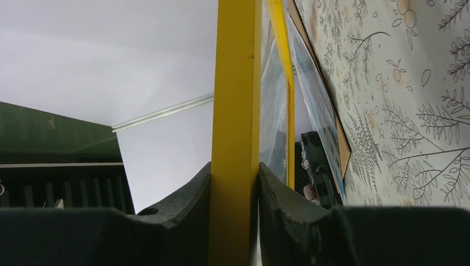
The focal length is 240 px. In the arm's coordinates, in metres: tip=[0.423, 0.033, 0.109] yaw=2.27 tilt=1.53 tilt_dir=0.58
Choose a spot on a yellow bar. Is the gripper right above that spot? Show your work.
Yellow bar: pixel (238, 83)
Going straight down, the gripper lands at: (426, 120)
Gap right in the picture ≈ -0.051 m
Gap up in the picture ≈ -0.004 m
Picture right, in the arm's axes = (cos(yaw), sin(yaw)) = (cos(2.27), sin(2.27)) = (-0.644, 0.765)
Picture up, in the arm's axes = (-sin(yaw), cos(yaw)) = (-0.765, -0.644)
Move = gap right * picture right + gap up * picture up = -0.051 * (-0.644, 0.765) + (-0.004) * (-0.765, -0.644) = (0.036, -0.036) m
Target = tip + move = (0.423, 0.033) + (0.036, -0.036) = (0.459, -0.003) m
Length of the move = sqrt(0.036^2 + (-0.036)^2) = 0.051 m
Lined up (within 0.02 m)? 0.051 >= 0.02, so no
